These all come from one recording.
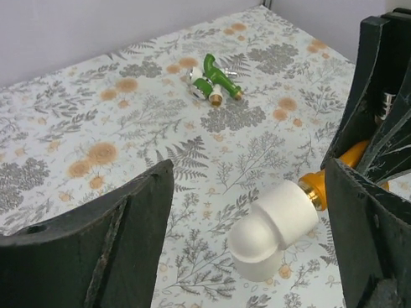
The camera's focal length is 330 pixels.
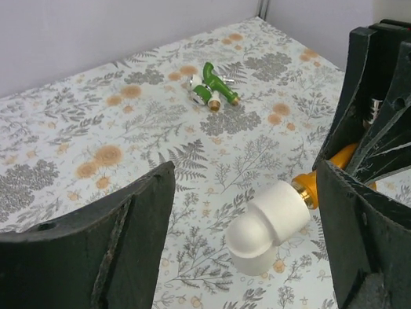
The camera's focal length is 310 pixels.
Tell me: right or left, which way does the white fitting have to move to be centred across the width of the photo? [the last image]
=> left
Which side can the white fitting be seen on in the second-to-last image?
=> right
